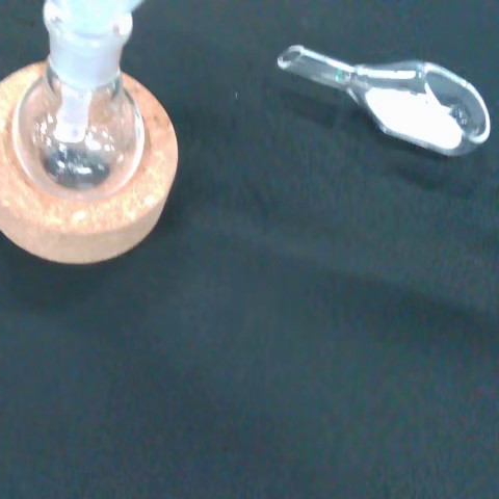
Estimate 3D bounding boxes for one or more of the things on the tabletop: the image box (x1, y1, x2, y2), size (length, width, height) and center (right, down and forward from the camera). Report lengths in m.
glass weighing funnel: [278, 46, 491, 156], [0.105, 0.032, 0.025], [0.065, -0.074, 0.322] m

